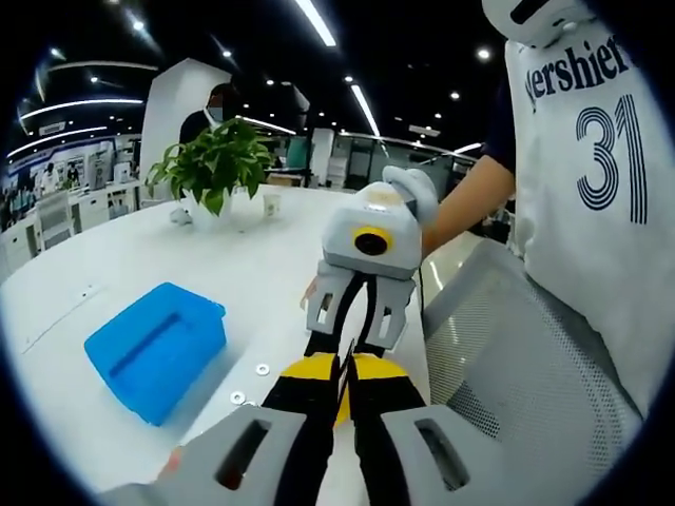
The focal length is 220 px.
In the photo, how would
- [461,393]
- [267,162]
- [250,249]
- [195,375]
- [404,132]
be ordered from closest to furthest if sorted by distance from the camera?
[195,375]
[461,393]
[250,249]
[267,162]
[404,132]

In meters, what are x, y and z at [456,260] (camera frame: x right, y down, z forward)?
(1.677, 0.104, 2.958)

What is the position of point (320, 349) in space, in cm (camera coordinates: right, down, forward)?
(-1.6, 7.1, 15.5)

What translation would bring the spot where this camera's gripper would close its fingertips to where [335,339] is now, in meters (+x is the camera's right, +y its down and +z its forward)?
(-0.008, 0.007, 0.046)

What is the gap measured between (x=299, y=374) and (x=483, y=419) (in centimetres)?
22.7

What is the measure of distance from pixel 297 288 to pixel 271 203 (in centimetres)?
48.4

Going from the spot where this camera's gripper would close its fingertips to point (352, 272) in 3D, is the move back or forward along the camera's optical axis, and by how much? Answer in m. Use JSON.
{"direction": "forward", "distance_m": 0.068}

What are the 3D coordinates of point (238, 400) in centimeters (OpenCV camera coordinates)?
(-10.2, 14.6, 16.9)

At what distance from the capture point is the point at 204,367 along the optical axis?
0.191 meters

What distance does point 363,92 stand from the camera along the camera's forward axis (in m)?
3.447

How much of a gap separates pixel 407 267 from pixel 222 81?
4002mm

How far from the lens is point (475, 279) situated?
28.7cm

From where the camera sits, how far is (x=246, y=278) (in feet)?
1.266

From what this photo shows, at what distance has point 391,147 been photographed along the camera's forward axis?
515.0 cm

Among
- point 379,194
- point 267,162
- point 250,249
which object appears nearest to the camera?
point 379,194

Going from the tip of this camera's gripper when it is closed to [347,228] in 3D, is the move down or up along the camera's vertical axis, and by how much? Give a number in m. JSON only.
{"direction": "up", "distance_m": 0.076}

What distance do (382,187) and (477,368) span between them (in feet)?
0.761

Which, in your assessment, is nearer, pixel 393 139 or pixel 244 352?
pixel 244 352

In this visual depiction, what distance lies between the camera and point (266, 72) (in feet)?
8.917

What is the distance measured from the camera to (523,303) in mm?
190

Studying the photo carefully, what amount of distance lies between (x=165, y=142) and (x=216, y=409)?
11.463ft

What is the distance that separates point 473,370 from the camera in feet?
0.676

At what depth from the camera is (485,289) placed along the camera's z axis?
0.855 feet

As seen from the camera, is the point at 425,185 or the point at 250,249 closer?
the point at 425,185

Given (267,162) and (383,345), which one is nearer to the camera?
(383,345)

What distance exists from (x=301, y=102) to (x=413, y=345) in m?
1.970

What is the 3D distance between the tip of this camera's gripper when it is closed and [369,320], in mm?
57
